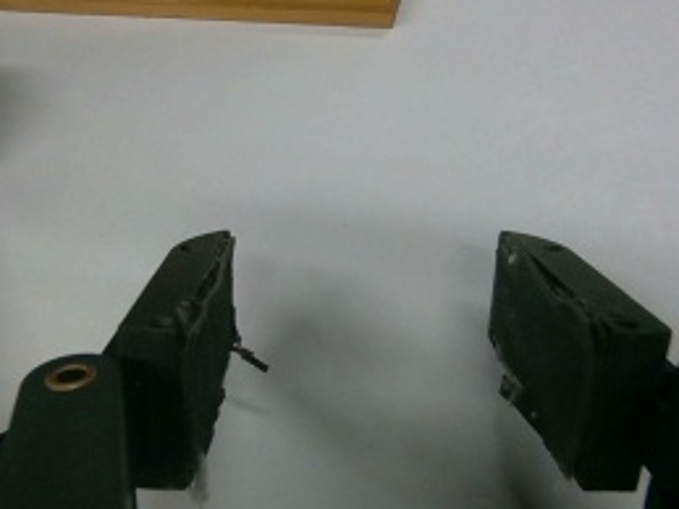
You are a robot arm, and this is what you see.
Seen from the camera, of point column 365, row 347 and point column 281, row 80 the further one is point column 281, row 80.
The distance from the camera to point column 475, row 187 is 13.1 cm.
The difference in camera distance, point column 507, row 11 minus point column 331, row 366, is 4.2 cm.
Point column 363, row 132 is at a depth of 14.3 cm.
The estimated depth of point column 507, row 494 from the camera is 10.0 cm.
A straight line from point column 475, row 187 to point column 331, row 366 would be 5.2 cm long.
